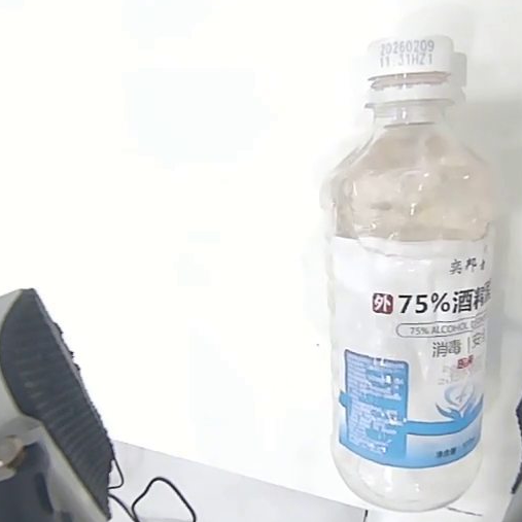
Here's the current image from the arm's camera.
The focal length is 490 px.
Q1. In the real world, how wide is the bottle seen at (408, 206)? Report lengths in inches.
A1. 2.3 in

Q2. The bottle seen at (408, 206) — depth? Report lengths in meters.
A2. 0.161 m

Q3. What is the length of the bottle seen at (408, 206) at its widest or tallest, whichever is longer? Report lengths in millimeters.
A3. 172 mm

